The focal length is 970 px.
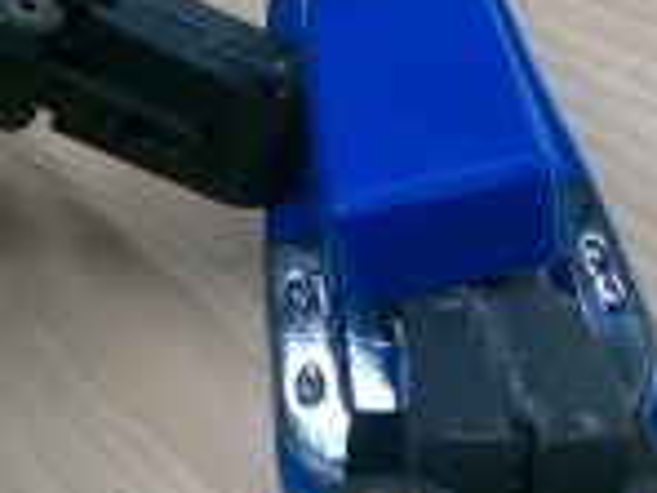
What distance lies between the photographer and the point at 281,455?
0.131 m

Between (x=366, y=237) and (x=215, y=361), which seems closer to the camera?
(x=366, y=237)

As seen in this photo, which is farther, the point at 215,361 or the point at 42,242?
the point at 42,242

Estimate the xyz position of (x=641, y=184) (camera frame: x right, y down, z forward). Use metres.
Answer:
(0.056, -0.011, 0.169)

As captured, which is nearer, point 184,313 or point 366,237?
point 366,237

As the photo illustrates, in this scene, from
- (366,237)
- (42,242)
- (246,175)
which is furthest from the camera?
(42,242)

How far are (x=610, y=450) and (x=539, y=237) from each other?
25 millimetres

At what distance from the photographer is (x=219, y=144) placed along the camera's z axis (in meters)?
0.152

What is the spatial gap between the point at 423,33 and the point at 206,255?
0.088 meters

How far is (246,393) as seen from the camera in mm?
155

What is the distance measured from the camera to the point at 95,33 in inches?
5.65

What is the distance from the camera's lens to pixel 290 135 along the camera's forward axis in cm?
15.1

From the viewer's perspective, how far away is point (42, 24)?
5.38 inches

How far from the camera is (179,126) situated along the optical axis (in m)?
0.146

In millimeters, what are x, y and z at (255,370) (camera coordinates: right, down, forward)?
(-12, 20, 157)

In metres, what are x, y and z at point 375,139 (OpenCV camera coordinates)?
(0.004, -0.009, 0.088)

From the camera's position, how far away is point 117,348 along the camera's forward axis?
16.7 cm

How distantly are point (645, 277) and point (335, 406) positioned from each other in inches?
2.60

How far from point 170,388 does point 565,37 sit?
0.358ft

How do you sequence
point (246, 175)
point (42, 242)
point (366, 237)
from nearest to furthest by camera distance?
point (366, 237)
point (246, 175)
point (42, 242)

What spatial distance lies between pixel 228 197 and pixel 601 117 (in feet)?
0.244

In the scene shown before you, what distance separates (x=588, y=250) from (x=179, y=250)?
76 millimetres

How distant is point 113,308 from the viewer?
173mm
